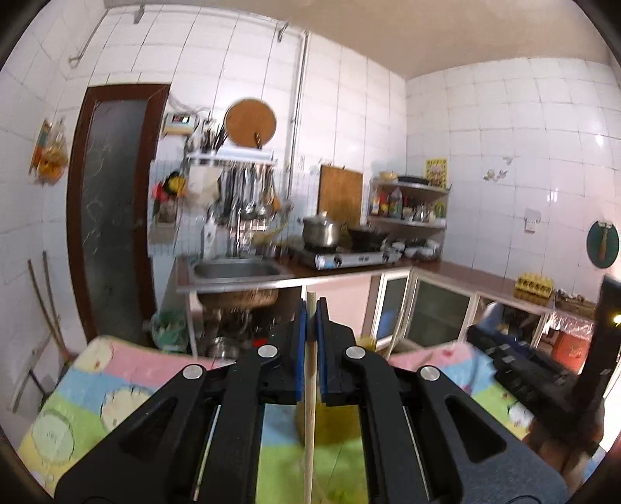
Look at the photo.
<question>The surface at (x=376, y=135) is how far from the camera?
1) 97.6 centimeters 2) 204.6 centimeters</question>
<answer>2</answer>
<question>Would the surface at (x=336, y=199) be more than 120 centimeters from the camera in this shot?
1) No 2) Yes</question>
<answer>2</answer>
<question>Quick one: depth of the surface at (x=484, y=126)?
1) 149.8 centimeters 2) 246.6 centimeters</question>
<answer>1</answer>
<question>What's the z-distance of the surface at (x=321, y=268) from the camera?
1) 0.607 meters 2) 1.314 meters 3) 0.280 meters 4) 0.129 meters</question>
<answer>2</answer>
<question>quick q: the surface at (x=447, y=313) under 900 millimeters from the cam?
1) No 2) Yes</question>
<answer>1</answer>
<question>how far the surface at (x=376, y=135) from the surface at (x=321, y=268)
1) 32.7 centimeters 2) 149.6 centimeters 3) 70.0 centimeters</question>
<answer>2</answer>
